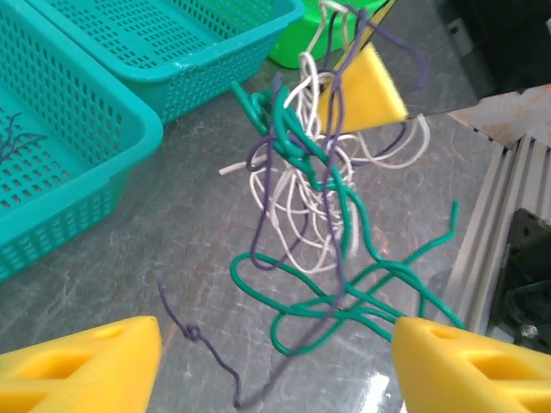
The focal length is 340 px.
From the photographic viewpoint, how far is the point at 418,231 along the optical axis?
1.308ft

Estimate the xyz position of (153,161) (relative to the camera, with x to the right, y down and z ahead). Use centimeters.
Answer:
(-12.4, -4.9, 35.6)

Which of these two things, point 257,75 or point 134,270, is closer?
point 134,270

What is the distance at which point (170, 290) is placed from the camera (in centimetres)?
28.6

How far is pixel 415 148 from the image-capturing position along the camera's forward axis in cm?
48.9

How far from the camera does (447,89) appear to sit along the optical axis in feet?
0.464

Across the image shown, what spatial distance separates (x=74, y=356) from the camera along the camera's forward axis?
0.072m

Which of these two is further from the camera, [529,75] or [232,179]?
[232,179]

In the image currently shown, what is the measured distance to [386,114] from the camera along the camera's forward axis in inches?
5.55

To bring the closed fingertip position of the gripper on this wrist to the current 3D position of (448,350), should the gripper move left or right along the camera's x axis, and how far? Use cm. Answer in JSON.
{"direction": "right", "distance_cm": 3.6}

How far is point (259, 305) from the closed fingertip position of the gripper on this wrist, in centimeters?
21.2

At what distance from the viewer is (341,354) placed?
0.292 m

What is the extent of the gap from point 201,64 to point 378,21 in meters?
0.203

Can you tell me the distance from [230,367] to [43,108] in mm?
296

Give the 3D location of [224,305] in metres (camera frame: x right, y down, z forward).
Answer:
(-0.040, 0.084, 0.291)

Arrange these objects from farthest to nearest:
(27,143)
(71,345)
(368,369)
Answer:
(27,143) > (368,369) > (71,345)

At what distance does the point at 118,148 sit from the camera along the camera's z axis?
0.913 ft

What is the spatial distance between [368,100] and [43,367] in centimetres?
13.9

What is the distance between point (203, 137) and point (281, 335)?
235 mm

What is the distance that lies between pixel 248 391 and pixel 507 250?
0.357m

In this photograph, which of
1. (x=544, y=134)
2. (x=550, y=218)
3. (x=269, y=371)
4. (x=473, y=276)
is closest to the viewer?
(x=269, y=371)

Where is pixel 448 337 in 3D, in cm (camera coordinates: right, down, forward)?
(4.0, 3.0, 7.6)

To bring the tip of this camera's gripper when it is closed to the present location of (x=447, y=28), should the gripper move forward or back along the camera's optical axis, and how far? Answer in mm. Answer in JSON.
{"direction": "forward", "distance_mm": 45}

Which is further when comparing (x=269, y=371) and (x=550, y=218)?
(x=550, y=218)

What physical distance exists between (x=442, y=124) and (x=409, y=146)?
106 mm

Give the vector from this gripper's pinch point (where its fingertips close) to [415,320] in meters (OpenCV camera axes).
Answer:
(0.035, -0.006, -0.009)

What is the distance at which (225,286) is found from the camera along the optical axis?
300mm
